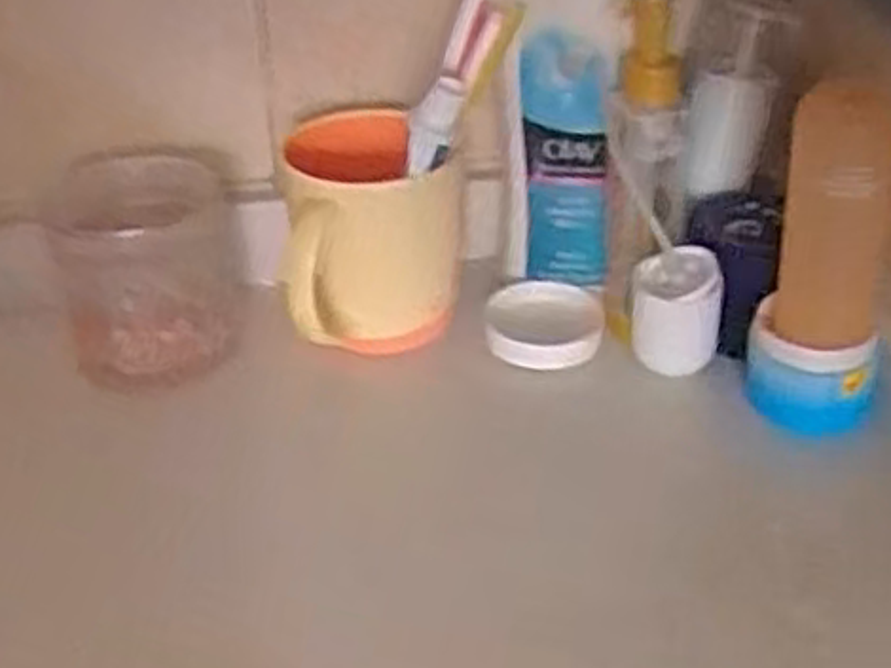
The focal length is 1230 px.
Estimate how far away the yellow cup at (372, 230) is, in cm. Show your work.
Edges: (372, 106), (372, 355)
Physical size: about 12.6 cm
Size in the image = 355 - 106 = 249 px
Depth = focal length * physical size / size in the image = 1230 * 12.6 / 249 = 62.2 cm
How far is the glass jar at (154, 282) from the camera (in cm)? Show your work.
Edges: (141, 147), (141, 388)
Physical size: about 11.7 cm
Size in the image = 388 - 147 = 241 px
Depth = focal length * physical size / size in the image = 1230 * 11.7 / 241 = 59.7 cm
